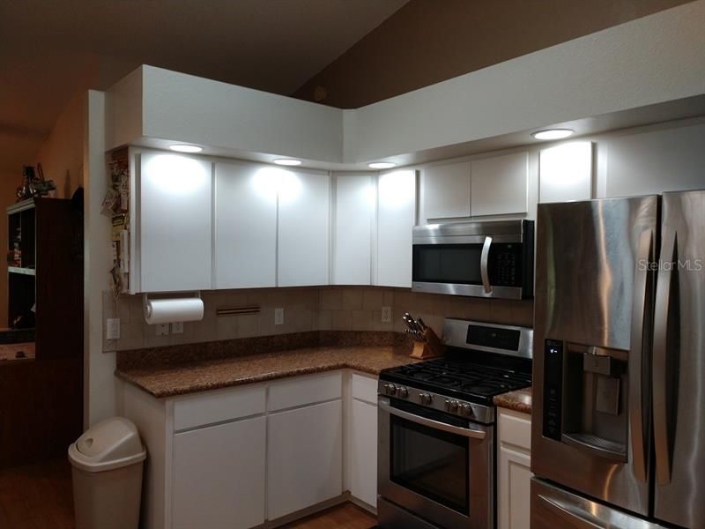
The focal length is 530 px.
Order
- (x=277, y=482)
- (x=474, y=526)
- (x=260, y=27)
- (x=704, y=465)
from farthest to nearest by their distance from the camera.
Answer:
(x=260, y=27), (x=277, y=482), (x=474, y=526), (x=704, y=465)

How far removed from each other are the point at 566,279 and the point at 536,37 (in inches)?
60.1

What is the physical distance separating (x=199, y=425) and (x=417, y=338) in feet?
4.58

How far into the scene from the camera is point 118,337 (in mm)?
3023

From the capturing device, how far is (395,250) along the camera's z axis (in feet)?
11.0

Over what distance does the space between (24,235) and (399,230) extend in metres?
3.44

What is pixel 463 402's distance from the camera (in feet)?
8.13

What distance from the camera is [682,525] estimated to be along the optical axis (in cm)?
165

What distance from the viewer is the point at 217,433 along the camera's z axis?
270cm

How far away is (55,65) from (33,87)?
640mm

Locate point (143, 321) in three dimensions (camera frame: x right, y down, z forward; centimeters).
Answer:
(-122, 33, 311)

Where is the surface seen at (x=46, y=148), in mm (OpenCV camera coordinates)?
(-3117, -1180, 5426)

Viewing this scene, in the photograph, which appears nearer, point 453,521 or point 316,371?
point 453,521

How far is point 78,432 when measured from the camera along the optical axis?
3977 mm

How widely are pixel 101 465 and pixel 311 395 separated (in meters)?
1.11

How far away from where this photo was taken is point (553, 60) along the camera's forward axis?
2311 millimetres

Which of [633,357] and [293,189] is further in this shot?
[293,189]

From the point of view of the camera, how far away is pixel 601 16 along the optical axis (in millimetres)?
2518

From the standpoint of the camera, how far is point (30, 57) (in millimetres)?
3688

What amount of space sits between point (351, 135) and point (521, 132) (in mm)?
1191

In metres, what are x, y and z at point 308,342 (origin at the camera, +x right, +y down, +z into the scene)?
(-0.32, 0.56, 3.85)

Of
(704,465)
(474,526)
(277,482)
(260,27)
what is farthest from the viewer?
(260,27)

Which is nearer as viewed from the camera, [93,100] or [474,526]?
[474,526]
